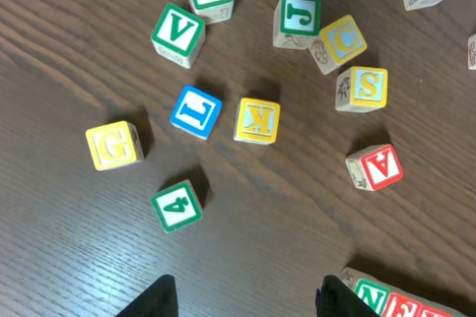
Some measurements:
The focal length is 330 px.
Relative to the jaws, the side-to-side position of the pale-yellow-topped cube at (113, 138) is 9.4 centimeters to the left.
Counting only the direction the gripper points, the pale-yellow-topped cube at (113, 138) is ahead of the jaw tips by 15.3 centimeters.
